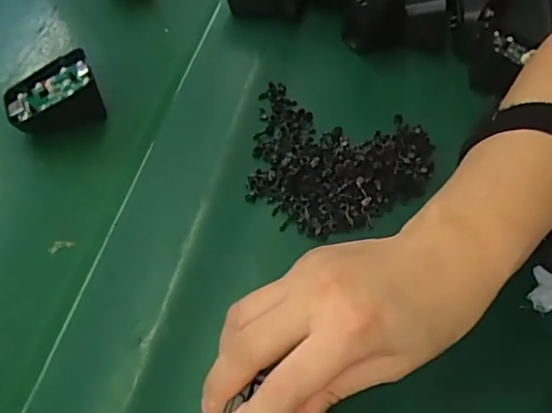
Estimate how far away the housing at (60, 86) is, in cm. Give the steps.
Endpoints: (6, 116), (97, 84)
Physical size ≈ 7.1 cm
Size in the image = √((97 − 6)² + (116 − 84)²) = 96 px
Focal length ≈ 510 px
Distance = focal length × physical size / size in the image = 510 × 7.1 / 96 = 37.7 cm
